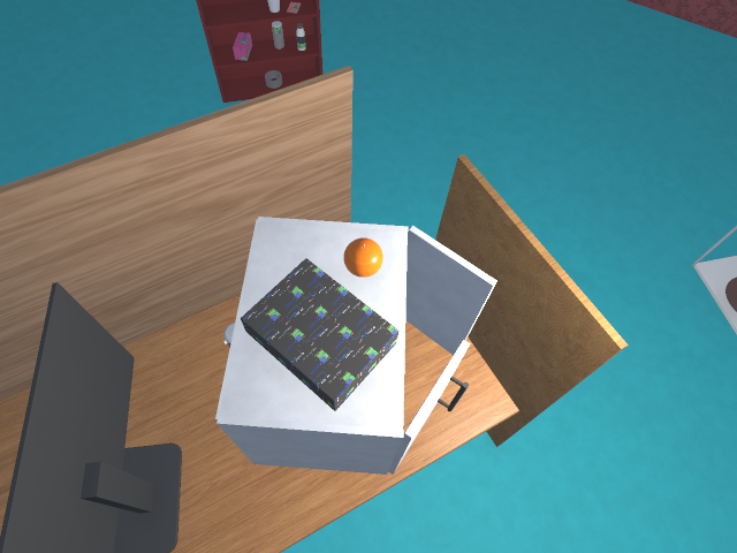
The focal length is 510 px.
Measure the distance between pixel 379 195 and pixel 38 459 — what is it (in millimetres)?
2049

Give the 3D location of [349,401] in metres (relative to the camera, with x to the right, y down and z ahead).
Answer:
(-0.031, 0.201, 0.816)

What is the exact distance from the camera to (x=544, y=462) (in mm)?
1955

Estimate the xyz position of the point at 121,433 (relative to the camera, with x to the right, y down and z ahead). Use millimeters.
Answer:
(-492, 312, 991)

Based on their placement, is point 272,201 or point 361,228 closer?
point 361,228

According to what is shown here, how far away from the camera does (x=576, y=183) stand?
2.65 metres

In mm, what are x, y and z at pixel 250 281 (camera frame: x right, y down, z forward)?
(-216, 9, 917)

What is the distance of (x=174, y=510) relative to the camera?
104.7 cm

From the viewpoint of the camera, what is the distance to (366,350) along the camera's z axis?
0.80m

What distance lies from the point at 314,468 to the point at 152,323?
2.891 feet

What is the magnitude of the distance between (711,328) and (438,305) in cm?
177.1

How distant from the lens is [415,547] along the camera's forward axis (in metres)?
1.79

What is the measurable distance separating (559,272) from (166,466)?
3.210 ft

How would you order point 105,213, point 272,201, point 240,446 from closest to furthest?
point 240,446
point 105,213
point 272,201

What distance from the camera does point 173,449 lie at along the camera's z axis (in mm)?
1107

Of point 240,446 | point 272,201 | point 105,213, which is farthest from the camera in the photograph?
point 272,201

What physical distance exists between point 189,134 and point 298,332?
0.62 metres

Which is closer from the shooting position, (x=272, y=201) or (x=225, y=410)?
(x=225, y=410)

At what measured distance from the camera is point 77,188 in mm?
1115

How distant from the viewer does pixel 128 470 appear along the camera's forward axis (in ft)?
3.55

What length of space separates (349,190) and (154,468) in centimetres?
98.4

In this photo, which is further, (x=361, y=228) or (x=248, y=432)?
(x=361, y=228)

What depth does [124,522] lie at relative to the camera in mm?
1032
